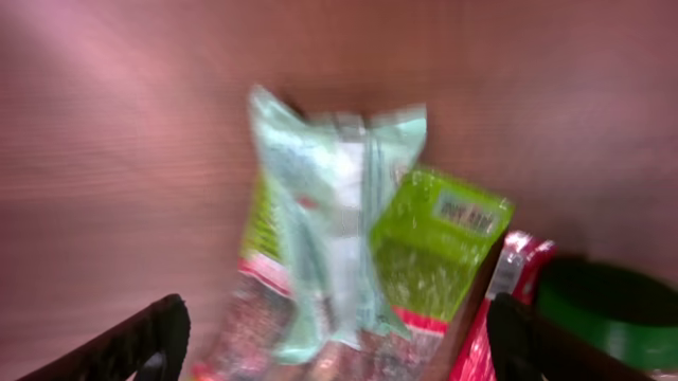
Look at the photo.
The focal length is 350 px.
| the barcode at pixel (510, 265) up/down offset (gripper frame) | 57 mm down |
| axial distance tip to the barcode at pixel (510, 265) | 93 mm |
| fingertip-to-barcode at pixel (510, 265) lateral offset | 102 mm to the right |
